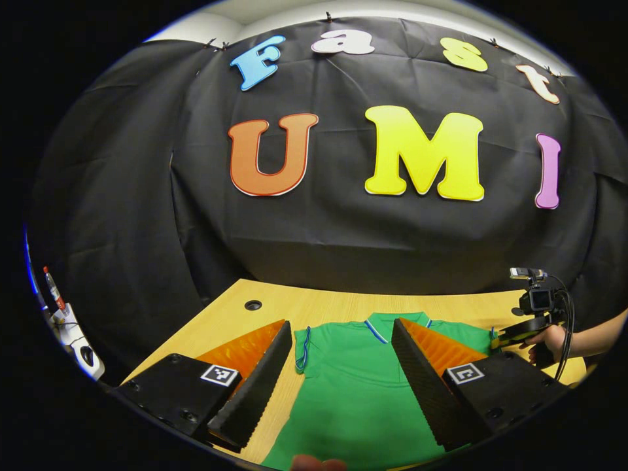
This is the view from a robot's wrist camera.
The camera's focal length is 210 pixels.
* **camera range to the shirt located at (357, 392) (mm):** 254
* **estimated depth of the counter located at (328, 307) (mm):** 555
* **the surface at (290, 388) camera depth (mm):** 274
* **lens-to-surface at (237, 321) distance (mm):** 484
* **farther from camera (the surface at (319, 288) vs the surface at (334, 165)):** surface at (319, 288)
